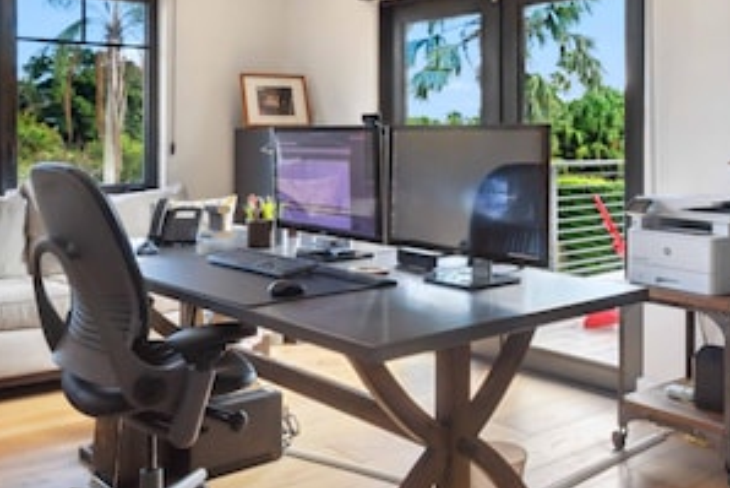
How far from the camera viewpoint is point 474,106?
4.31m

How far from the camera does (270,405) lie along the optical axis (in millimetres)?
2895

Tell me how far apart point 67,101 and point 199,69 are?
81cm

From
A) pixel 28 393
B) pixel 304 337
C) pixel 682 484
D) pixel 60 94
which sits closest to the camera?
pixel 304 337

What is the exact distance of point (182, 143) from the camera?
197 inches

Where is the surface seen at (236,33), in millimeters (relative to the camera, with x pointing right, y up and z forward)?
(-806, 1325, 5179)

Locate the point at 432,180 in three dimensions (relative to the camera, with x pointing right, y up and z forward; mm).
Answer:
(184, 177, 2286)

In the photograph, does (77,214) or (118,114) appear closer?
(77,214)

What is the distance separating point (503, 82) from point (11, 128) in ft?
8.42

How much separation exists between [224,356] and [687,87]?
217 centimetres

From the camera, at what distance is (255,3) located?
17.3ft

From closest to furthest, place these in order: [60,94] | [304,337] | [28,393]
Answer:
[304,337]
[28,393]
[60,94]

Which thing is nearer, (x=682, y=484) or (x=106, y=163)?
(x=682, y=484)

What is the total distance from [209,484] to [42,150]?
2.51m

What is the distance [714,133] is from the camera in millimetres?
3232

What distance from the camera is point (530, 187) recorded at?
6.60 ft

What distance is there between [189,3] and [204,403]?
3.49m

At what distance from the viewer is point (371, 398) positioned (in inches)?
83.7

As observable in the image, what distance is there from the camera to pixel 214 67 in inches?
201

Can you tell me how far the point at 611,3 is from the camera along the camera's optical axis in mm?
3641

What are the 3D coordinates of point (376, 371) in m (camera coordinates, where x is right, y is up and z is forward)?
(0.02, -0.27, 1.85)

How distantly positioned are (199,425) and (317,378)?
383 millimetres
